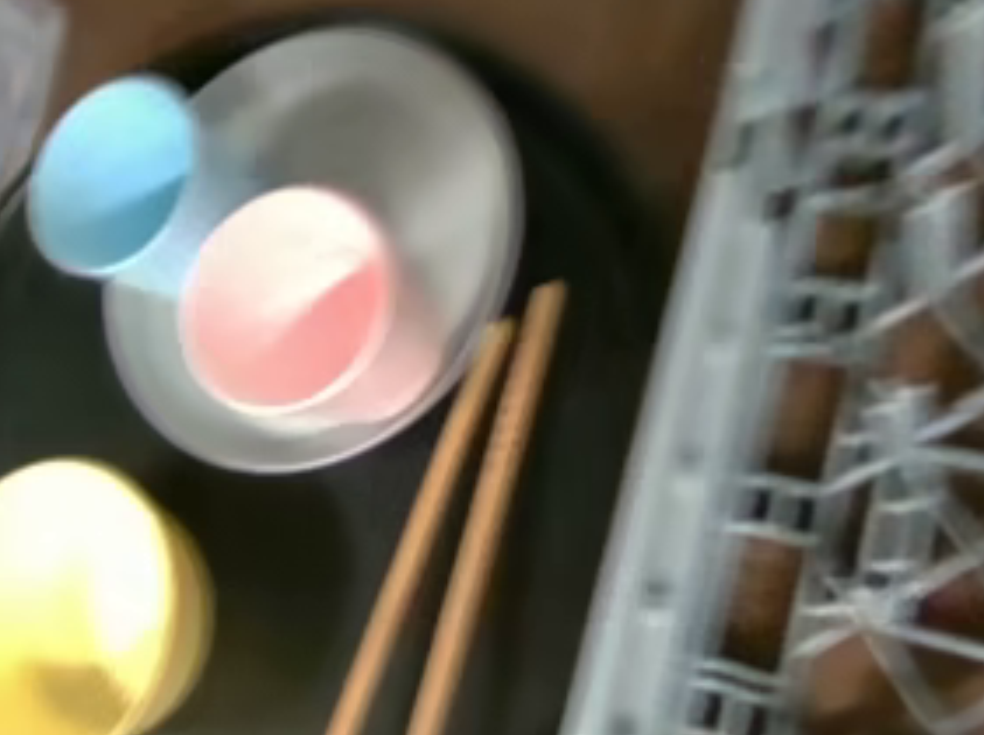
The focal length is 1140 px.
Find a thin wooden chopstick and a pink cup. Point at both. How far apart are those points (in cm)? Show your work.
Thin wooden chopstick: at (520, 404), depth ≈ 41.5 cm
Pink cup: at (309, 337), depth ≈ 39.4 cm
Gap across the image ≈ 7.9 cm
Depth gap = 41.5 − 39.4 = 2.1 cm
Straight-line distance = √(gap across the image² + depth gap²) = √(7.9² + 2.1²) = 8.2 cm
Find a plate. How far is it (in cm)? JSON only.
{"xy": [341, 110], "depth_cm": 48.9}
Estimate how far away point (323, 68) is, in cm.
49.1
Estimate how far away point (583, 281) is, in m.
0.42
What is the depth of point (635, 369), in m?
0.41
